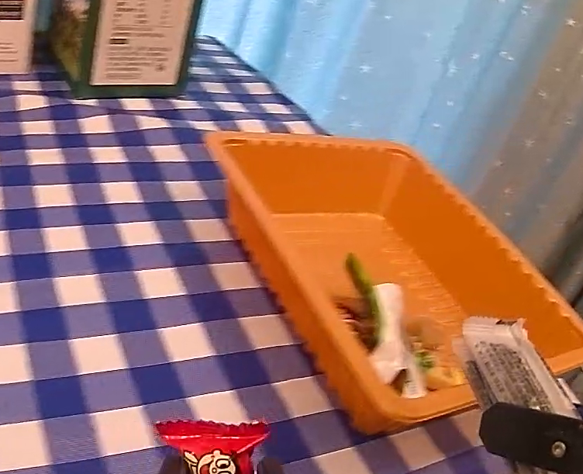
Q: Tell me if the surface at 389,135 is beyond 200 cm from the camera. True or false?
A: False.
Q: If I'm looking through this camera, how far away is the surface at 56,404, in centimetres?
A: Depth: 28.0 cm.
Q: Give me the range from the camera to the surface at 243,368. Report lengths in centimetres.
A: Around 34.5 cm.
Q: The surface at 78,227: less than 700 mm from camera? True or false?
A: True.
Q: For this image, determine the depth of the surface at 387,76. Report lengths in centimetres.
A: It's about 101.4 cm away.
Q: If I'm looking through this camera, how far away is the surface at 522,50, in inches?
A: Its depth is about 42.3 in.
